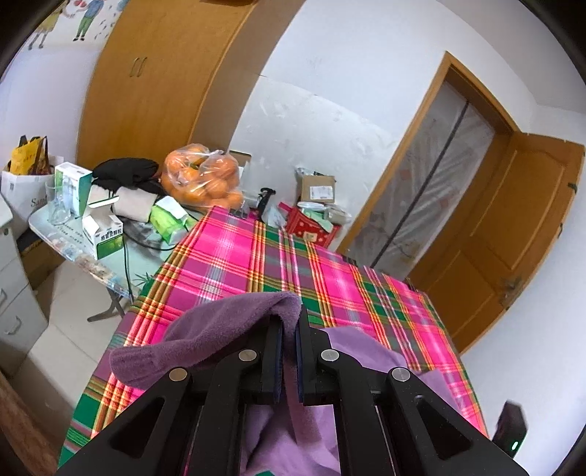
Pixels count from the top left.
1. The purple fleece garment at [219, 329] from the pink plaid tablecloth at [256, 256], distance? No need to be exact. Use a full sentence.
The real-world distance between the purple fleece garment at [219, 329] and the pink plaid tablecloth at [256, 256] is approximately 0.36 m.
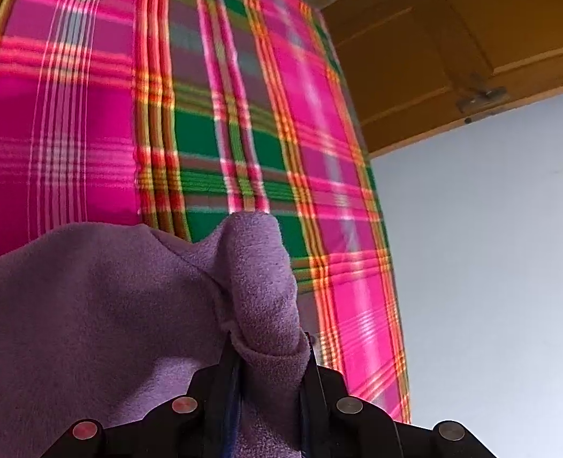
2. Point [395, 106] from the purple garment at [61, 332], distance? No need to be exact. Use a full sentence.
The real-world distance between point [395, 106] and the purple garment at [61, 332] is approximately 1.22 m.
